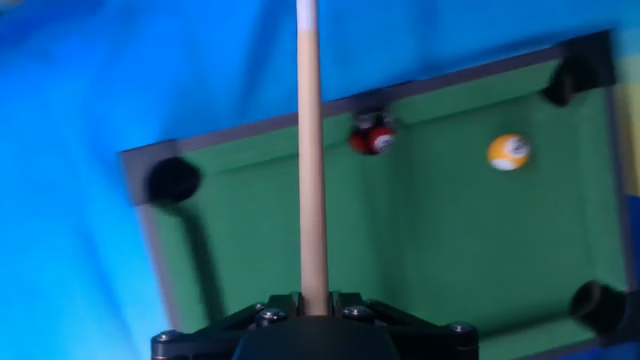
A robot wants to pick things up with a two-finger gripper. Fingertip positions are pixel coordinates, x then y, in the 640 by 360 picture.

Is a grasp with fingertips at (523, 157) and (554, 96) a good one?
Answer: No

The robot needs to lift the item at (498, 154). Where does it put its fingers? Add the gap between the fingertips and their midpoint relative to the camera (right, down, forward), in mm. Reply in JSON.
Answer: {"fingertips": [[494, 182], [508, 119]], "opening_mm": 47, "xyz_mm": [132, -18, 335]}

